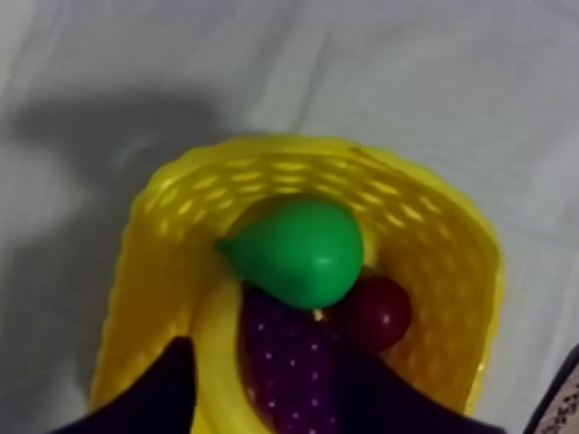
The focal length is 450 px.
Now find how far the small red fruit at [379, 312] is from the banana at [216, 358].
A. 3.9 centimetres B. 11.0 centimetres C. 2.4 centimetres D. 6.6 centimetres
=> B
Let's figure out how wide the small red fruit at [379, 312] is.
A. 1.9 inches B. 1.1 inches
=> A
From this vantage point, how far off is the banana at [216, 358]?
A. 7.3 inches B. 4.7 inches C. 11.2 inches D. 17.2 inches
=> C
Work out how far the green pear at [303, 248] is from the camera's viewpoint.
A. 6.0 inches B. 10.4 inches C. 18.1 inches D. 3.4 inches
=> B
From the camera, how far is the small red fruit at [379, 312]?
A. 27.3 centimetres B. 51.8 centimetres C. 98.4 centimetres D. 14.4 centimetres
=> A
